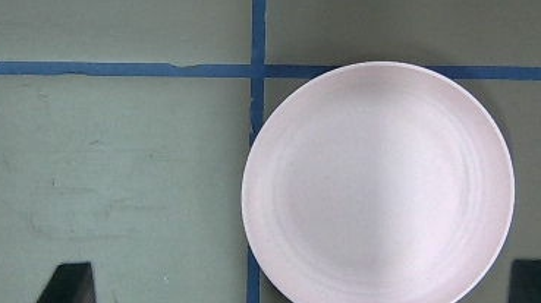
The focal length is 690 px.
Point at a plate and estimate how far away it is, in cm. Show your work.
Location: (380, 188)
Endpoints: (242, 194), (513, 194)
Size in pixels = 513 − 242 = 271 px
Physical size ≈ 19.7 cm
Depth = focal length × physical size / size in pixels = 690 × 19.7 / 271 = 50.2 cm
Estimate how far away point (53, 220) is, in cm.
51.7
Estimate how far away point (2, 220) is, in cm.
51.6
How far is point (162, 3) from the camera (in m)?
0.50
